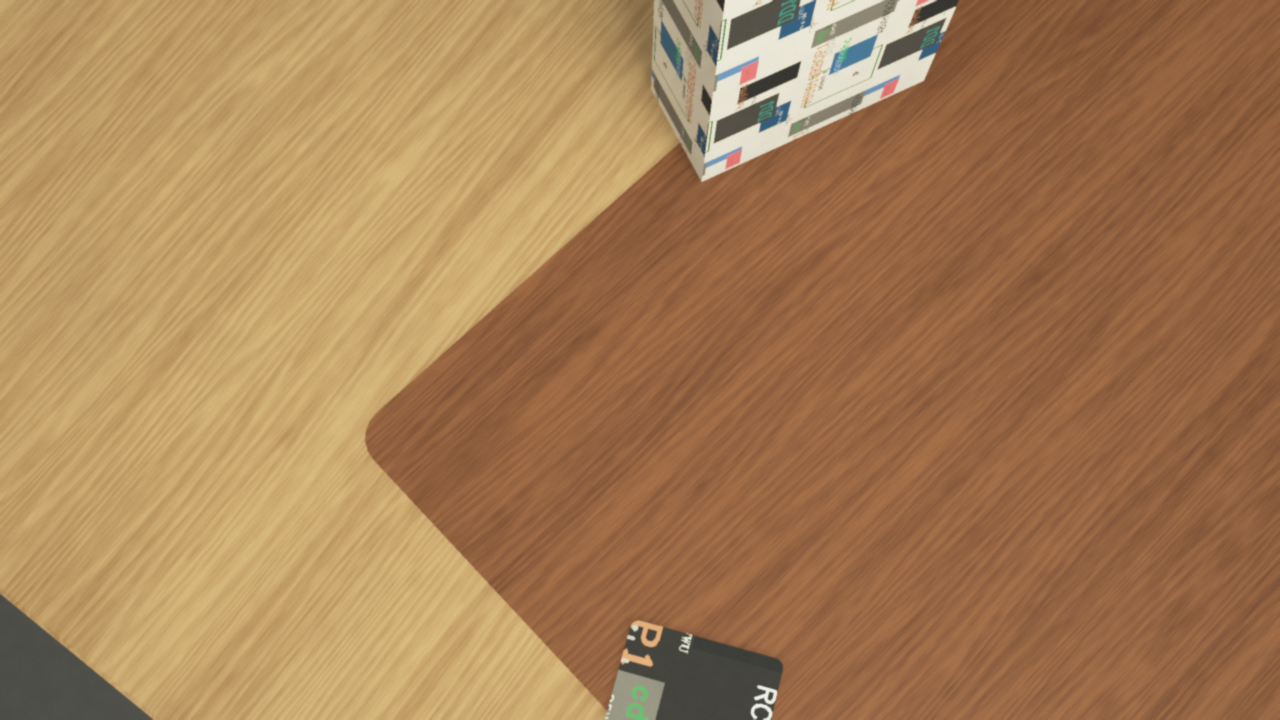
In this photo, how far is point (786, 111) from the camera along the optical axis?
19.15 inches

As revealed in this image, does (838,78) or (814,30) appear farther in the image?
(838,78)

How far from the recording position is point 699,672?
1.509 ft

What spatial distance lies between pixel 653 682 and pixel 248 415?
172 mm

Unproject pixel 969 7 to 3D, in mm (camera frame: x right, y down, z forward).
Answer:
(130, -139, 534)

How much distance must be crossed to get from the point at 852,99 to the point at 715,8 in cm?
12.1

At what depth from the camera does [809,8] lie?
41.9 cm

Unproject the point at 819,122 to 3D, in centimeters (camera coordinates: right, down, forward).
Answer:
(6.8, -9.0, 51.2)

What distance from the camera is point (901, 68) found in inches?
19.72

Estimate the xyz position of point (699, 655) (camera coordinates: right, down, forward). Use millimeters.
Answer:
(20, 101, 462)

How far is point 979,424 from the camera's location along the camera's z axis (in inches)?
19.14

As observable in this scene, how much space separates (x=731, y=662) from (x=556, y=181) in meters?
0.189

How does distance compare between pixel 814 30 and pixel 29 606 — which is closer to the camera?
pixel 814 30

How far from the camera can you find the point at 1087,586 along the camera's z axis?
0.470 m

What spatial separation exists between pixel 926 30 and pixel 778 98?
0.194 ft

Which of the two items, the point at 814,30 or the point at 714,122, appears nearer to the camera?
the point at 814,30

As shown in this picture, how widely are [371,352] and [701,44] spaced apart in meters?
0.165

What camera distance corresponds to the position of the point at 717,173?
511mm

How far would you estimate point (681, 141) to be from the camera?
512 mm

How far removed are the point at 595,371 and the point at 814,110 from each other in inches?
4.94

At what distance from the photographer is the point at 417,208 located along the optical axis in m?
0.508
